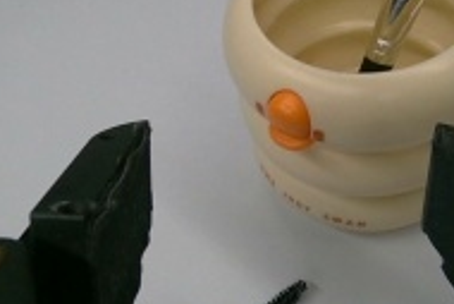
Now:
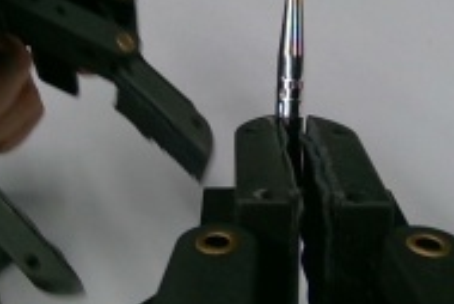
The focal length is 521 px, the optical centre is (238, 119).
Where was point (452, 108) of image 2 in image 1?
[27, 62]
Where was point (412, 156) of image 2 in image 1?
out of view
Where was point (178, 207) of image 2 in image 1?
out of view
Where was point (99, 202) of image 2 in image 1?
out of view
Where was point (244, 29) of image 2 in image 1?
out of view
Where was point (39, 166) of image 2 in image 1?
out of view
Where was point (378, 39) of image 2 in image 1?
out of view
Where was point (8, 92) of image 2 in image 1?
out of view
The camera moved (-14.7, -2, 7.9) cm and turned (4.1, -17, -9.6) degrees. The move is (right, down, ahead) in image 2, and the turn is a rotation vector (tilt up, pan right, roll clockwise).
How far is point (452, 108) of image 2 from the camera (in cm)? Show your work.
In image 1: (27, 62)
Lens distortion: small
With the camera's turn undone = (27, 62) rotated by (-4.1, 17, 9.6) degrees = (200, 83)
Parallax in x = 200 - 452 = -252 px
Pixels from centre = 200 - 238 = -38 px
Depth = (focal length * move right - pixels from centre * move ahead) / parallax = (521 * (-14.7) - (-38) * 7.9) / (-252) = (-7658.7 - (-300.2)) / (-252) = -7358.5 / (-252) = 29.2 cm
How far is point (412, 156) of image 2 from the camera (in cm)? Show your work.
In image 1: out of view, so can't triangulate
Depth by eye ≈ 27.7 cm
